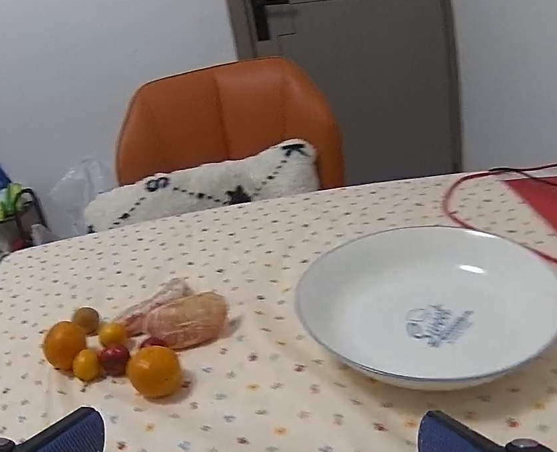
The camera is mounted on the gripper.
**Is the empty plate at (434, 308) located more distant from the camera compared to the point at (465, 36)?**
no

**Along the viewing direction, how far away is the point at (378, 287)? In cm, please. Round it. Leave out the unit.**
42

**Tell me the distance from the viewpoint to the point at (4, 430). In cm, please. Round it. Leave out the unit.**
32

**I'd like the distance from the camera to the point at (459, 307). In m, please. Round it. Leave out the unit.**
0.38

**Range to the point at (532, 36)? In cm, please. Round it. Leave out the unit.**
125

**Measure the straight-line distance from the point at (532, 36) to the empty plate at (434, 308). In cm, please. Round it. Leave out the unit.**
125

